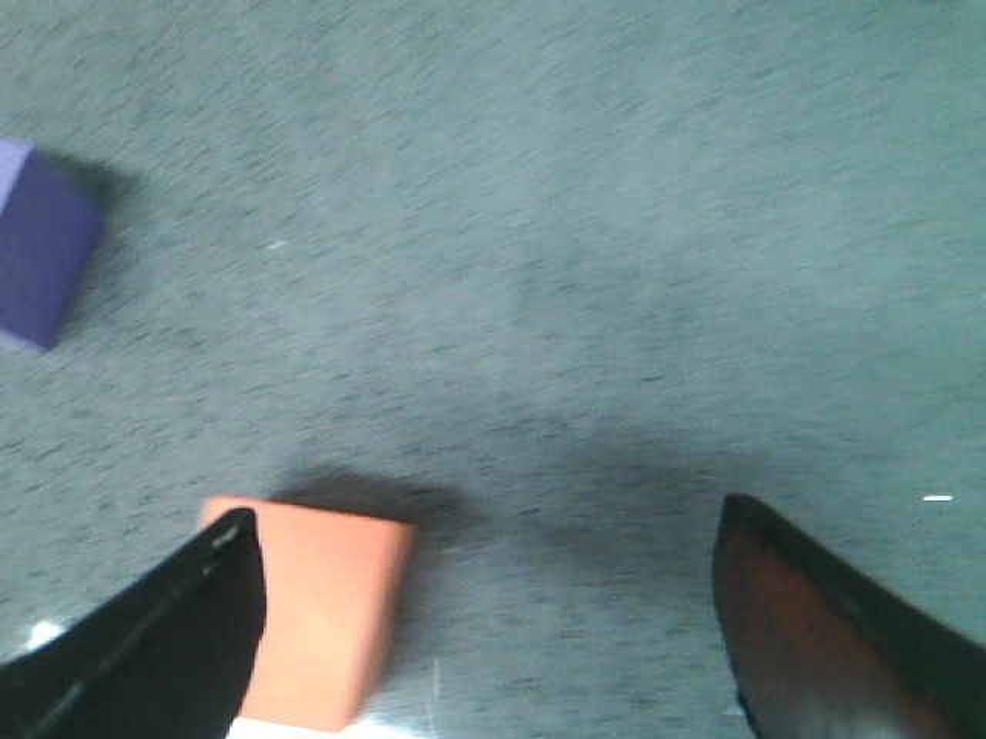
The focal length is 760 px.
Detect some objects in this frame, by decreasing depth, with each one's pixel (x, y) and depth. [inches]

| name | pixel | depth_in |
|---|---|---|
| purple block | [50, 231] | 11.0 |
| orange block | [333, 578] | 9.0 |

